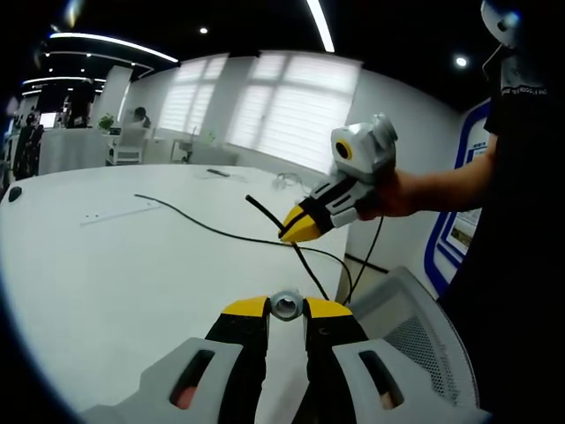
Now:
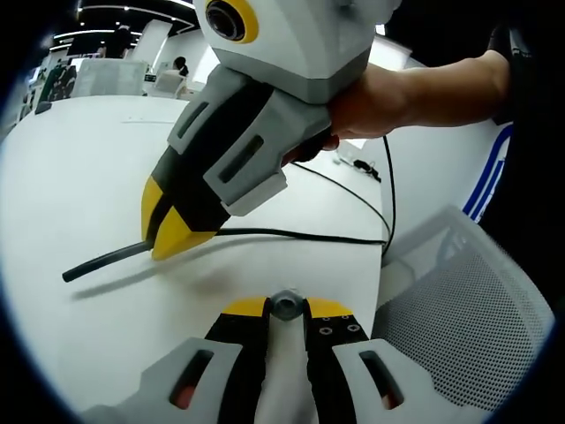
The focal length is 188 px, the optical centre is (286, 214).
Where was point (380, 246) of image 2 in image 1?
hidden
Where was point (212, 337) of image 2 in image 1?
on the gripper
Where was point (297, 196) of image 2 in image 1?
[238, 288]
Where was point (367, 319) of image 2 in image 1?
[295, 404]
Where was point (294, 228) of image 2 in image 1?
hidden
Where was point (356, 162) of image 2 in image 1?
hidden
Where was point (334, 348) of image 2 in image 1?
on the gripper
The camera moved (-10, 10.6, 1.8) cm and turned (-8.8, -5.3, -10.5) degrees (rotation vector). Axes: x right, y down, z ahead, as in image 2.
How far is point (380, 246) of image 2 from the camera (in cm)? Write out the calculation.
Same point in image 1: hidden, so can't triangulate
Depth by eye ≈ 32.6 cm
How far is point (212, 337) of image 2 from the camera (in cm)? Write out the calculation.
Same point in image 1: it moves with the camera, so can't triangulate
Depth by eye ≈ 6.1 cm
